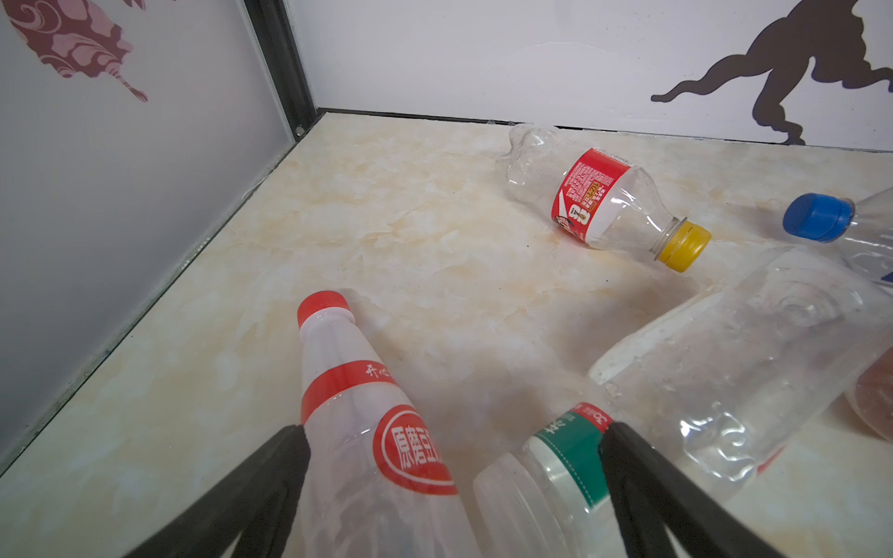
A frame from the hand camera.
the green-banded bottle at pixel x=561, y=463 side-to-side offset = 4 centimeters right
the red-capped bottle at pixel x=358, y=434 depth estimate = 12 centimeters
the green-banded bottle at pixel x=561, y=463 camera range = 11 centimeters
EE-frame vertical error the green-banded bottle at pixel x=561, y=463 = 2 centimeters down
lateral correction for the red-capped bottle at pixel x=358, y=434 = Left
